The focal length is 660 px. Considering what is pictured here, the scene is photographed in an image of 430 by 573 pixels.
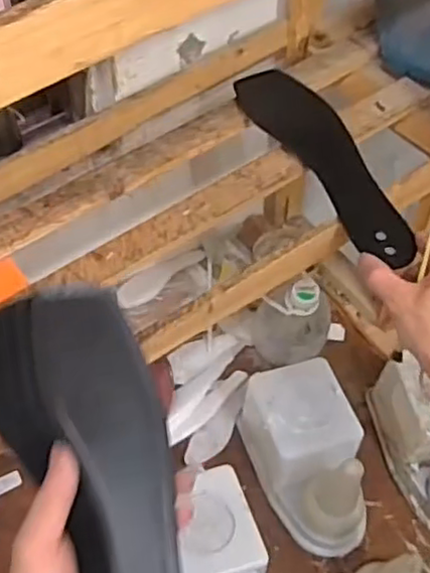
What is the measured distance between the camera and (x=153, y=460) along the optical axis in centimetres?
39.8

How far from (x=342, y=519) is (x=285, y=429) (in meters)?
0.112

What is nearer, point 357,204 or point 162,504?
point 162,504

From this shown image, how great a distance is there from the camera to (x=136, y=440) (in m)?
0.400

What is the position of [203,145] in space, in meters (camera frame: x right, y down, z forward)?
(-0.014, -0.141, 0.688)

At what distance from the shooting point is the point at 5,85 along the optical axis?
31.0cm

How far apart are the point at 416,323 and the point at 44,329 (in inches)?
11.39

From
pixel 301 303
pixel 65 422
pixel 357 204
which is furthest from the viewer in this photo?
pixel 301 303

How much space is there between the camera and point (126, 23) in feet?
1.099

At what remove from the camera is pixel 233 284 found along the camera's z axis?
0.574 metres

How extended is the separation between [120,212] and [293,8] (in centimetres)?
31.0

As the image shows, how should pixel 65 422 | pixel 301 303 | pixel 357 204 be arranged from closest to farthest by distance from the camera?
pixel 65 422
pixel 357 204
pixel 301 303

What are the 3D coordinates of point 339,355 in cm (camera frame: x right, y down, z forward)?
(16.8, 9.9, 93.2)

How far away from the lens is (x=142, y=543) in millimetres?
374

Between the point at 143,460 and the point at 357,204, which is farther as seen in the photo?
the point at 357,204

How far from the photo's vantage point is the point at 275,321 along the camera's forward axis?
2.770 ft

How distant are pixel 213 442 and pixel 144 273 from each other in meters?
0.257

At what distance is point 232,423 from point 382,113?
1.332 feet

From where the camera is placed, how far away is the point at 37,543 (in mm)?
350

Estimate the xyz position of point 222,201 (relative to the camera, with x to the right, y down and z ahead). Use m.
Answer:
(0.004, -0.077, 0.632)

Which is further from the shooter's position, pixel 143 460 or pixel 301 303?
pixel 301 303

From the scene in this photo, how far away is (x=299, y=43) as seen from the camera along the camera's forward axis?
81.0 cm

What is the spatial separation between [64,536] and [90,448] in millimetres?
53
